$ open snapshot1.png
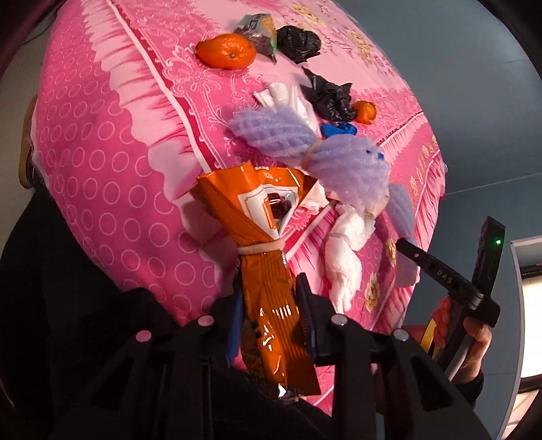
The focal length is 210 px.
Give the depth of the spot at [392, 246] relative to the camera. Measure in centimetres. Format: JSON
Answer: {"value_cm": 30.3}
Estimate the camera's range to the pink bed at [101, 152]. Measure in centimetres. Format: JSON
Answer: {"value_cm": 10.1}
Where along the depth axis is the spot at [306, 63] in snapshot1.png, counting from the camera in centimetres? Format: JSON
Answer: {"value_cm": 26.6}
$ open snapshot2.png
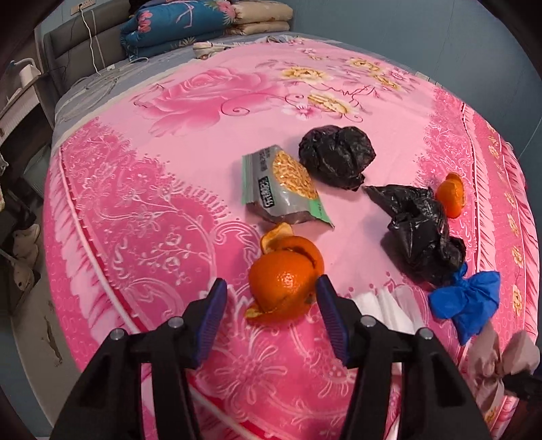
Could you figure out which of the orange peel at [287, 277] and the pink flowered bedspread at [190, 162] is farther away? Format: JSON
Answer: {"value": "pink flowered bedspread"}
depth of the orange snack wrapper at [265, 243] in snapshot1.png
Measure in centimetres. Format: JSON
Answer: {"value_cm": 10.9}
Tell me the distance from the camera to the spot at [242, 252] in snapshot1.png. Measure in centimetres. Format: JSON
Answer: {"value_cm": 10.9}
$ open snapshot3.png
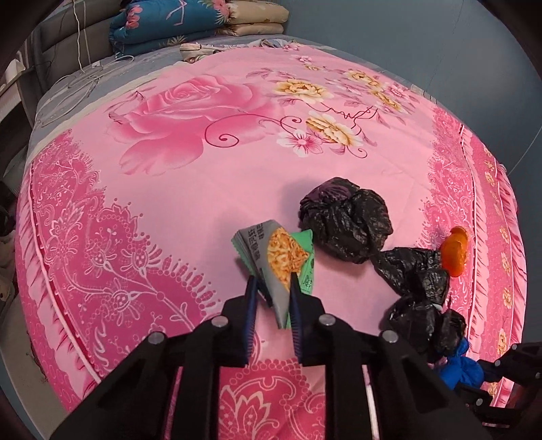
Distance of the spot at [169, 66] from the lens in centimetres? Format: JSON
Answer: {"value_cm": 42.3}
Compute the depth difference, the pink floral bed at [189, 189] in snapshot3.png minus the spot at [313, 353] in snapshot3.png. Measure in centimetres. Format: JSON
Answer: {"value_cm": 12.8}
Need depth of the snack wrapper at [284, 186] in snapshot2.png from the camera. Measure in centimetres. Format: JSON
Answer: {"value_cm": 14.6}
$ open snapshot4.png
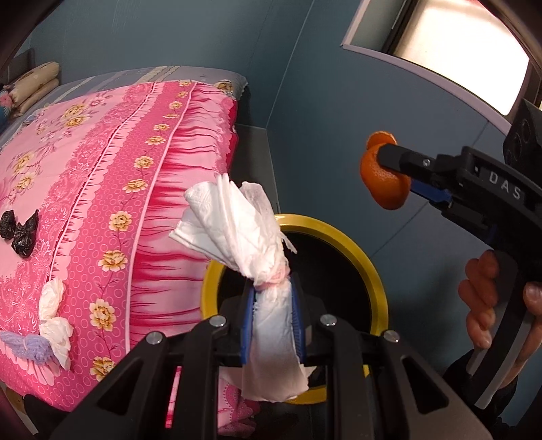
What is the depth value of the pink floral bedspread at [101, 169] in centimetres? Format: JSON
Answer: {"value_cm": 35.8}
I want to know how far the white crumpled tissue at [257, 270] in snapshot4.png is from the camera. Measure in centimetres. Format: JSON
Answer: {"value_cm": 10.7}
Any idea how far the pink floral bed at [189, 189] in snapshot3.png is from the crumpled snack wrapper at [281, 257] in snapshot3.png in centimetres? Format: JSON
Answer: {"value_cm": 13.2}
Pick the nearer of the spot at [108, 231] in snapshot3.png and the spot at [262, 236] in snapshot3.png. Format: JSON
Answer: {"value": "spot at [262, 236] in snapshot3.png"}
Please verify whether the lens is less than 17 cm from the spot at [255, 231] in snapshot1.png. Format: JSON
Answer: {"value": true}
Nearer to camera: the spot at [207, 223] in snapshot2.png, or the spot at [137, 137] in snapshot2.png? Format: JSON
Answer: {"value": "spot at [207, 223] in snapshot2.png"}
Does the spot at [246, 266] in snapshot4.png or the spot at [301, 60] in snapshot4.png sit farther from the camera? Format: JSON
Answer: {"value": "spot at [301, 60] in snapshot4.png"}
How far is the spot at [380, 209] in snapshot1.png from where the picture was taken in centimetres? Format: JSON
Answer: {"value_cm": 21.2}
